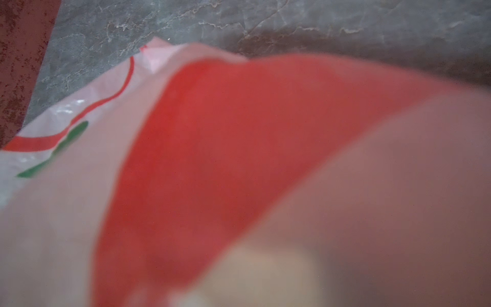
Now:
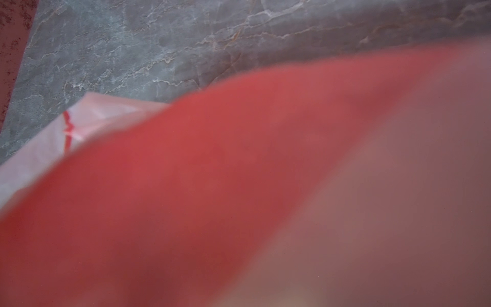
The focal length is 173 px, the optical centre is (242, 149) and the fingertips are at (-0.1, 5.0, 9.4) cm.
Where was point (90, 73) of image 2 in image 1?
[135, 15]
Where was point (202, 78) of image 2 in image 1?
[248, 22]
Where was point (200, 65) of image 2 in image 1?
[246, 10]
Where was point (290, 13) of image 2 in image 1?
out of view
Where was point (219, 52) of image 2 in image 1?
out of view
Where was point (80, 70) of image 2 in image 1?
[124, 12]
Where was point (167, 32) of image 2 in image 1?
out of view
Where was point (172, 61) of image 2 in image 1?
[219, 5]
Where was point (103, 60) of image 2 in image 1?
[148, 3]
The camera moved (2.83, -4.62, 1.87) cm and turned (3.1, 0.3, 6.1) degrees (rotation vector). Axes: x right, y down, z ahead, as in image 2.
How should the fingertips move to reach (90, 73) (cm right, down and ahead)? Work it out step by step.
In image 1: (135, 15)
Lens distortion: small
With the camera's turn undone = (135, 15) rotated by (-3.1, -0.3, -6.1) degrees = (125, 40)
Disparity in x = 125 - 90 = 35 px
Pixels from centre = 125 - 242 = -117 px
Depth = (focal length * move right - pixels from centre * move ahead) / disparity = (173 * 2.83 - (-117) * 1.87) / 35 = (489.59 - (-218.79)) / 35 = 708.38 / 35 = 20.2 cm
Right of the camera ≈ -17.7 cm
Down from the camera ≈ -8.3 cm
From the fingertips = (right, down, depth) - fingertips = (-17.7, -8.3, 20.2) - (-0.1, 5.0, 9.4) = (-17.6, -13.3, 10.8) cm
Between the fingers? no
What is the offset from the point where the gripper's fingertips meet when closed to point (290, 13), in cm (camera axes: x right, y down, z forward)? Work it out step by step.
In image 1: out of view, so can't triangulate
Depth by eye ≈ 13.4 cm
Right of the camera ≈ 3.8 cm
Down from the camera ≈ -9.8 cm
From the fingertips = (right, down, depth) - fingertips = (3.8, -9.8, 13.4) - (-0.1, 5.0, 9.4) = (3.9, -14.8, 4.0) cm
Between the fingers? no
